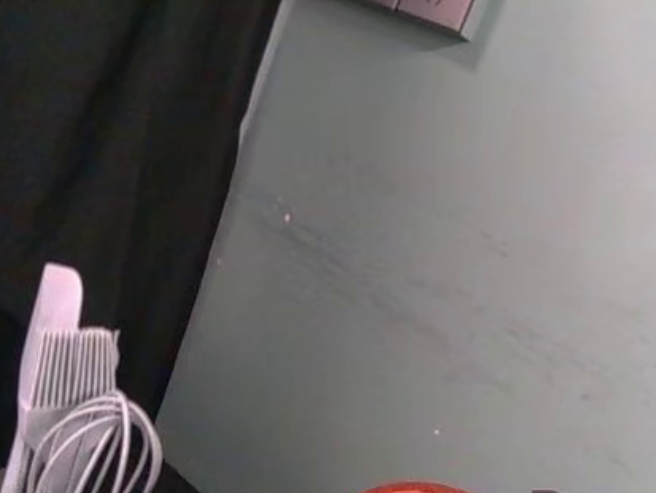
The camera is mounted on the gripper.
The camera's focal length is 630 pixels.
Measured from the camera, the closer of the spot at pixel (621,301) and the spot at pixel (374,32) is the spot at pixel (621,301).
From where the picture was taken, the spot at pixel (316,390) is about 84 cm away.
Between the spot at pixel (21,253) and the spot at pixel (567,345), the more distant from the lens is the spot at pixel (21,253).
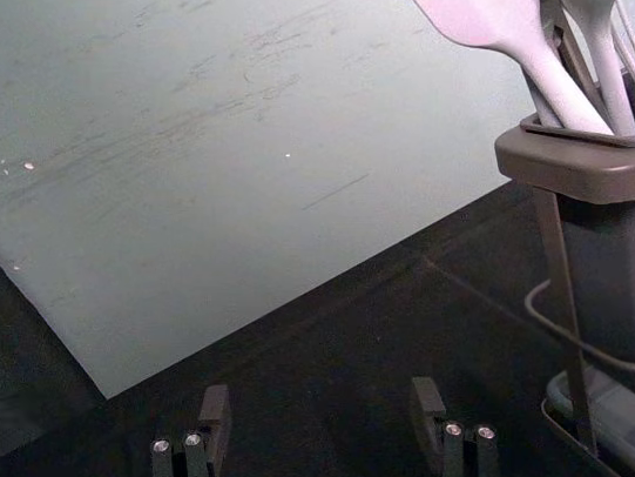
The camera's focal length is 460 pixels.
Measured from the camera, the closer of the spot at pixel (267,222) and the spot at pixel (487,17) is the spot at pixel (487,17).
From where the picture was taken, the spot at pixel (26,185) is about 58 cm away.
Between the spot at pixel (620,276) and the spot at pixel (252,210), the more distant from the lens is the spot at pixel (252,210).
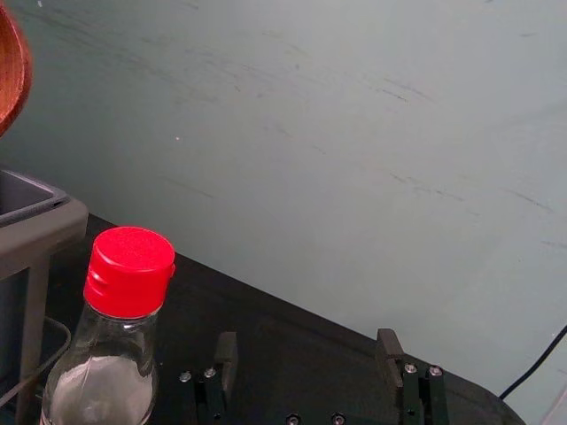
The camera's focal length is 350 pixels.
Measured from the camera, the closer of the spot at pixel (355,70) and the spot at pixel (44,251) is the spot at pixel (44,251).
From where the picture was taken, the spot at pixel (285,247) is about 73 cm away.
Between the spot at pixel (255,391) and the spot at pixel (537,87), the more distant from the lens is the spot at pixel (537,87).
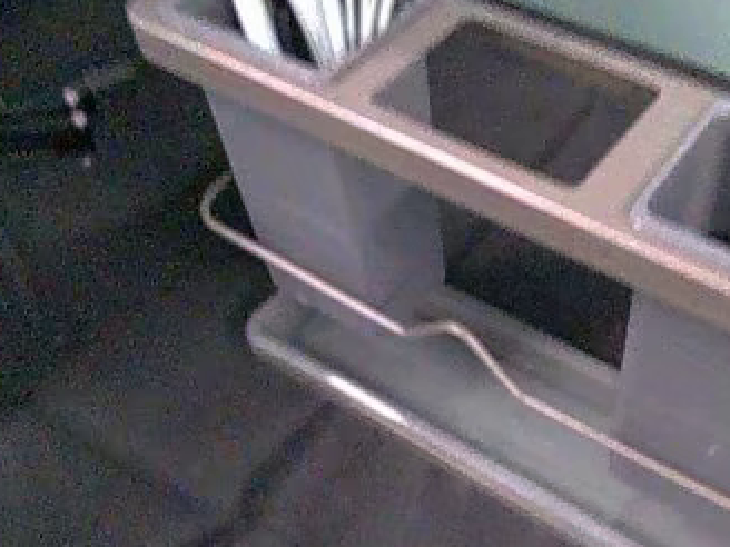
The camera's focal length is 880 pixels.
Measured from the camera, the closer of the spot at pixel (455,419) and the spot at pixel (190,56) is the spot at pixel (190,56).
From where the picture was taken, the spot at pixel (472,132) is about 24 cm away.
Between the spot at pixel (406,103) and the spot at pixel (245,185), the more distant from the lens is the spot at pixel (245,185).
